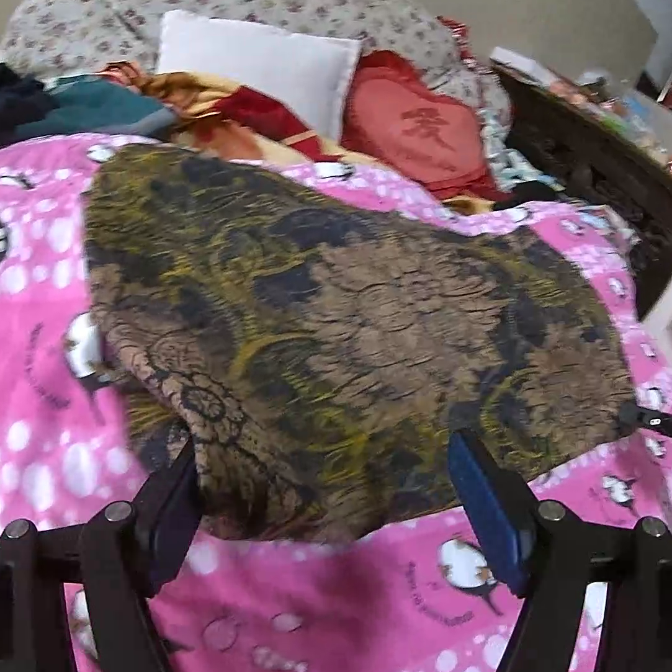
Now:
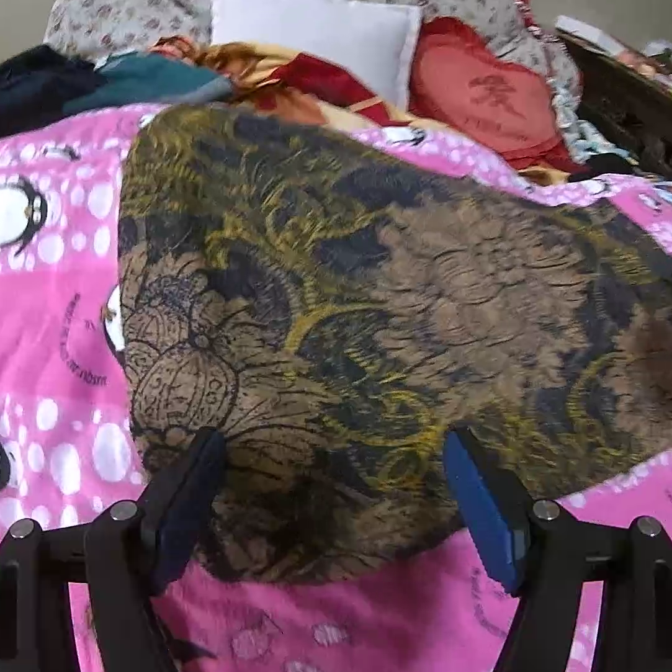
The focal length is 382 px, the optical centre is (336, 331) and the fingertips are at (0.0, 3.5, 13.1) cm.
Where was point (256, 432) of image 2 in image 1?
[210, 446]
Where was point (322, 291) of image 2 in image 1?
[261, 323]
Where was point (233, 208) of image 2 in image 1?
[183, 248]
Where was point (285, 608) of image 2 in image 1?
[247, 600]
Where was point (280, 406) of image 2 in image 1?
[228, 424]
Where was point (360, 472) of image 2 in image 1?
[300, 478]
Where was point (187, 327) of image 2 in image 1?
[143, 356]
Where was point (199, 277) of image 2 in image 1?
[153, 311]
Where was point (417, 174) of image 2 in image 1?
[346, 213]
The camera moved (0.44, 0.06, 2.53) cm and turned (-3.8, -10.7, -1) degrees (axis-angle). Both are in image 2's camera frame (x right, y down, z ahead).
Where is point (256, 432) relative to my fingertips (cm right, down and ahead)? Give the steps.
Match in image 1: (210, 446)
Lens distortion: too large to triangulate
Estimated depth: about 13.2 cm
Right of the camera: about -2.9 cm
Down from the camera: about 3.6 cm
Offset = (right, down, depth) - fingertips = (-2.9, 3.6, 13.2) - (0.0, 3.5, 13.1) = (-2.9, 0.1, 0.1) cm
Between the fingers? maybe
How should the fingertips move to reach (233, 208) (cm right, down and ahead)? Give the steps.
Match in image 1: (183, 248)
Lens distortion: too large to triangulate
Estimated depth: about 16.8 cm
Right of the camera: about -4.8 cm
Down from the camera: about -5.8 cm
Offset = (right, down, depth) - fingertips = (-4.8, -5.8, 16.8) - (0.0, 3.5, 13.1) = (-4.8, -9.3, 3.7) cm
Between the fingers? no
